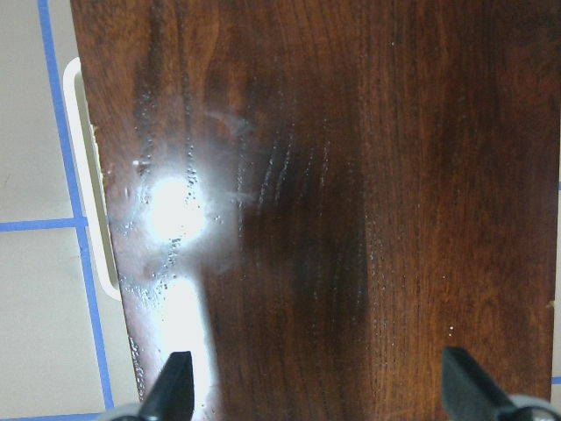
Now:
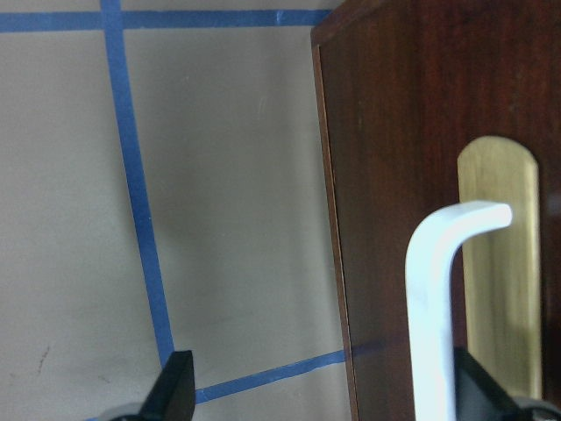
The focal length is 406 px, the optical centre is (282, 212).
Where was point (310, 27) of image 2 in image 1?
out of view
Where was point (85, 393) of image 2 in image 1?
[29, 205]
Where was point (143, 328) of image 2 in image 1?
[60, 171]
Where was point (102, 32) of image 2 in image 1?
out of view
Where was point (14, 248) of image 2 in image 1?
out of view
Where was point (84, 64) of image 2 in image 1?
[27, 12]
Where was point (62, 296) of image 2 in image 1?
[17, 146]
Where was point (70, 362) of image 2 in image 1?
[21, 185]
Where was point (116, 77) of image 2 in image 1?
[44, 19]
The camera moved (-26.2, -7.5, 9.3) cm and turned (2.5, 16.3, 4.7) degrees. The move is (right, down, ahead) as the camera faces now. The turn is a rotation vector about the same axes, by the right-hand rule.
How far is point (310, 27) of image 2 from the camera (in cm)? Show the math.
In image 1: out of view, so can't triangulate
Depth ~ 26.6 cm
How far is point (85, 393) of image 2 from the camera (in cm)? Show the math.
In image 1: (29, 205)
Lens distortion: small
Without the rotation = (29, 205) rotated by (-2.5, -16.3, -4.7) degrees = (-172, 255)
Disparity in x = -172 - 85 = -257 px
Pixels from centre = -172 - 282 = -454 px
Depth = (focal length * move right - pixels from centre * move ahead) / disparity = (406 * (-26.2) - (-454) * 9.3) / (-257) = (-10637.2 - (-4222.2)) / (-257) = -6415 / (-257) = 25.0 cm
